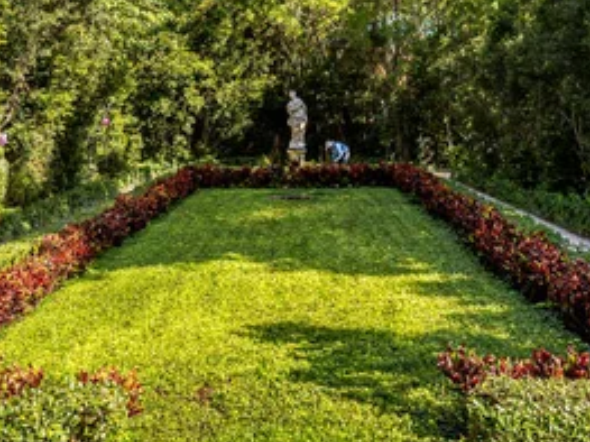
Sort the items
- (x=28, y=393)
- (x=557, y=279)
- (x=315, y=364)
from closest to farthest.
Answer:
(x=28, y=393)
(x=315, y=364)
(x=557, y=279)

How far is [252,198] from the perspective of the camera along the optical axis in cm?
1618

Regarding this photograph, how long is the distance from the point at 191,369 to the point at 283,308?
1976 mm

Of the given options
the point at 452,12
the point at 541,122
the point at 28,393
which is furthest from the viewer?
the point at 452,12

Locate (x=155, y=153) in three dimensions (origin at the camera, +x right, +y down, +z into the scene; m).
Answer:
(-4.56, -2.25, 20.61)

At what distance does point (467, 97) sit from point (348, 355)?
14.2m

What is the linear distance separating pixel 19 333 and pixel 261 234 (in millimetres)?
5573

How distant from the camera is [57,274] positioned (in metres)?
8.83

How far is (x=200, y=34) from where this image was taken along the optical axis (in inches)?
837

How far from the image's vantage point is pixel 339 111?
23589 millimetres

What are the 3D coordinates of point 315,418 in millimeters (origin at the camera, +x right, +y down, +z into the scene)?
(155, 1529, 5237)

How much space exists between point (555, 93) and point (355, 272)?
27.1 ft

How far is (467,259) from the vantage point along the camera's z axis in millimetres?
10203

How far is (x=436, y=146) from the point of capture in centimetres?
2252

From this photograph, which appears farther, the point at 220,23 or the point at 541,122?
the point at 220,23

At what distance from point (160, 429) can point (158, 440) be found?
0.17 metres

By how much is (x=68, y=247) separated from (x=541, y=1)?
39.8 ft

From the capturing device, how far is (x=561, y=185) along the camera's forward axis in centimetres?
1542

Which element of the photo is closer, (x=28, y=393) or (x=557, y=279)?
(x=28, y=393)

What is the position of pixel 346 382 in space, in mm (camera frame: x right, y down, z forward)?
(459, 1422, 5934)

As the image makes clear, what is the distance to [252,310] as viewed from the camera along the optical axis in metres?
7.87

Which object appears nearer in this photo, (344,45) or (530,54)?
(530,54)

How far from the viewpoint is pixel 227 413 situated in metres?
5.34
